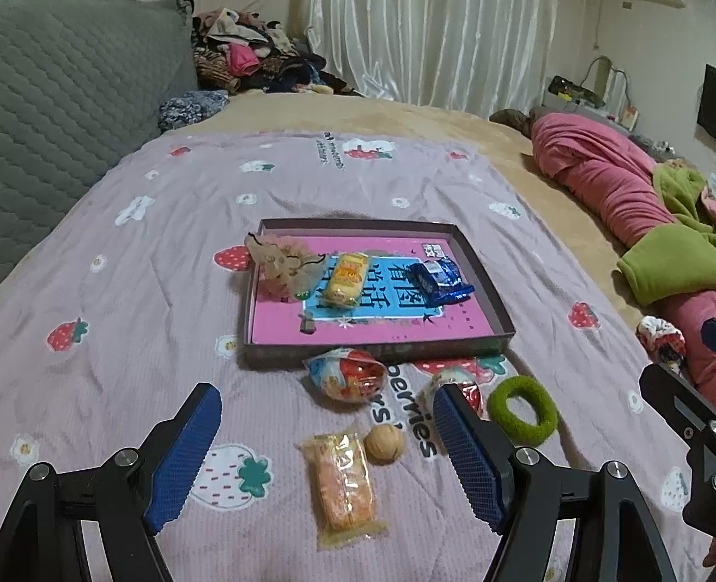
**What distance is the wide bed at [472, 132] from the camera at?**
around 46.8 in

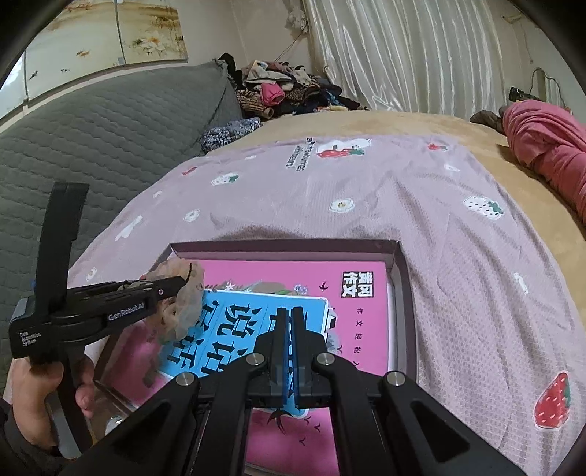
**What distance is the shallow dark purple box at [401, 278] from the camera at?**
around 7.6 in

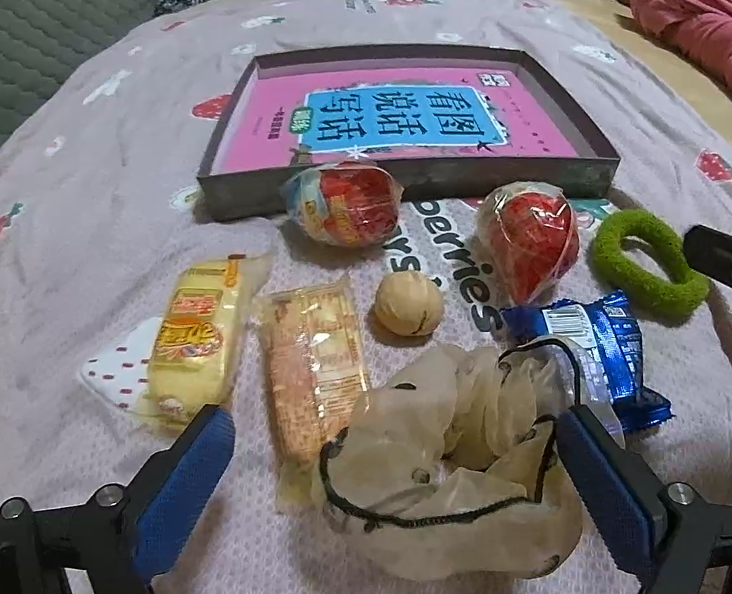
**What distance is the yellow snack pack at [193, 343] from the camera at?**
around 6.5 in

